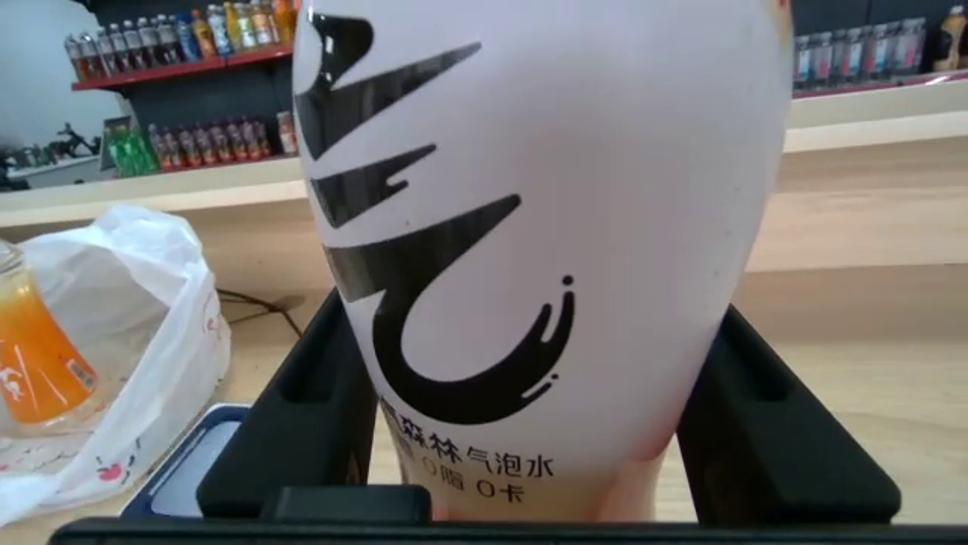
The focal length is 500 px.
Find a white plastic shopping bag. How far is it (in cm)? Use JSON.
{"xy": [126, 280], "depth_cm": 53.9}
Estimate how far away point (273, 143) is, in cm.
211.3
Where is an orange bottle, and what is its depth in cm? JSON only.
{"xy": [49, 379], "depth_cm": 45.9}
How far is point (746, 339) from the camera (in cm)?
8.9
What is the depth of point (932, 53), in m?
1.447
